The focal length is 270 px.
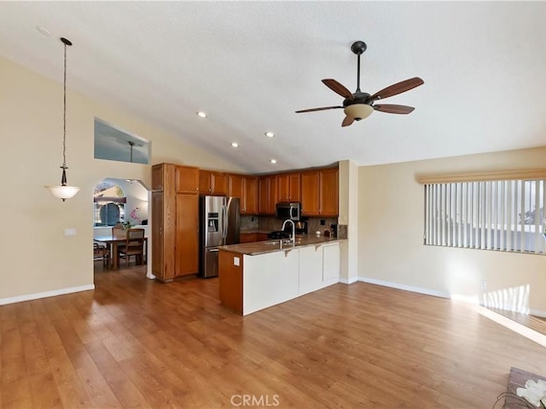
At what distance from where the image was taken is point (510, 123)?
321 centimetres

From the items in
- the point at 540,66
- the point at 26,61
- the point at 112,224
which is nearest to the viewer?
the point at 540,66

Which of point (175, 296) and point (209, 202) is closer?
point (175, 296)

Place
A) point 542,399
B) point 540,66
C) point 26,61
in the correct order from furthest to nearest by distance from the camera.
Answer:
point 26,61 → point 540,66 → point 542,399

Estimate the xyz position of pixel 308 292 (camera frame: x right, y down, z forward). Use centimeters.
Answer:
(63, 155, 468)

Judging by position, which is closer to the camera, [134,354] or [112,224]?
[134,354]

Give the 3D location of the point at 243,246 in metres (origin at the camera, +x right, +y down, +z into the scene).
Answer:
(-0.47, 0.67, 4.25)

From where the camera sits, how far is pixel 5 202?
429cm

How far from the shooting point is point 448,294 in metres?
4.35

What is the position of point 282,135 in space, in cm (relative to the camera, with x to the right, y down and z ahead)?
(17, -122, 469)

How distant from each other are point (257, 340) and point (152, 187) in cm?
410

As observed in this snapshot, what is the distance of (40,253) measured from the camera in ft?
15.0

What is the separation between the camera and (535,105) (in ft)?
9.34

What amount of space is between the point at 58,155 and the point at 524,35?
6321 millimetres

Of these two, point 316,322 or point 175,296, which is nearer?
point 316,322

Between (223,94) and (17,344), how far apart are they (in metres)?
3.81

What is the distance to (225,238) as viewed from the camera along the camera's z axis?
596 cm

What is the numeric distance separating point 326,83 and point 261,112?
210 cm

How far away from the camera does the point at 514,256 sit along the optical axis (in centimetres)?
376

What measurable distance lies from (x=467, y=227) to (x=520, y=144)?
1.40 m

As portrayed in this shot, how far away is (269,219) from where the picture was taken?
292 inches

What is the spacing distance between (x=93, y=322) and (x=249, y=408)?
263cm

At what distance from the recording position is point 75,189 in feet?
11.5
